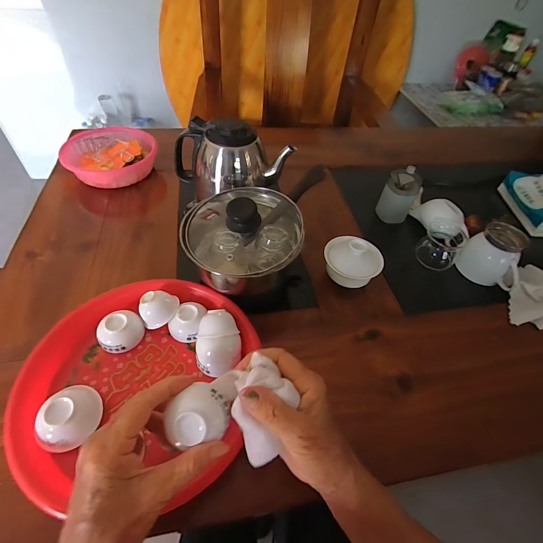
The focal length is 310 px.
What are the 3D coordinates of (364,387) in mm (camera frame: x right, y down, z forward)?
(112, 140, 373)

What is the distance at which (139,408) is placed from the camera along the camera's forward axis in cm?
22.9

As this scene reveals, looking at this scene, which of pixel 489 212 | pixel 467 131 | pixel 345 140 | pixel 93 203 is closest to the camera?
pixel 93 203

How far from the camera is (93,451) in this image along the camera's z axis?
20.2 cm

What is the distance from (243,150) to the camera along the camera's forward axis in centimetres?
48.6

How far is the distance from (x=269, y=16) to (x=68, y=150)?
1.01 m

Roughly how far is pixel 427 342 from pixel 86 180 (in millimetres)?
643

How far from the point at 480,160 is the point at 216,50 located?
107.3 centimetres

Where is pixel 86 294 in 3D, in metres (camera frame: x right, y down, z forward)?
(-0.262, 0.033, 0.436)

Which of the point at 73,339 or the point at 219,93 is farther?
the point at 219,93

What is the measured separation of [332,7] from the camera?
1227 mm

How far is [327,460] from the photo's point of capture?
0.24 meters

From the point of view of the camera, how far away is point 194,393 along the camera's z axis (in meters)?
0.25

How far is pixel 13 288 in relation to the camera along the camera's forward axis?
42.6cm

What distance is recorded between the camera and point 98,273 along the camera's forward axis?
0.46 meters

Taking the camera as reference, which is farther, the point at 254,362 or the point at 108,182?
the point at 108,182

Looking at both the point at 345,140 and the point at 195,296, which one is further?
the point at 345,140

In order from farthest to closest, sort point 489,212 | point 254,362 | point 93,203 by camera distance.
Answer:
point 489,212, point 93,203, point 254,362

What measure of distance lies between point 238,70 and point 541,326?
58.92 inches

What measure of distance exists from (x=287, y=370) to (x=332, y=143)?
112.3 centimetres

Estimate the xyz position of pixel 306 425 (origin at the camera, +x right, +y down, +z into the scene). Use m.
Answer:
(0.027, 0.121, 0.242)

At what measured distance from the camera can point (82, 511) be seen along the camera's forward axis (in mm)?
196

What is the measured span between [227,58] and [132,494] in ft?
5.18
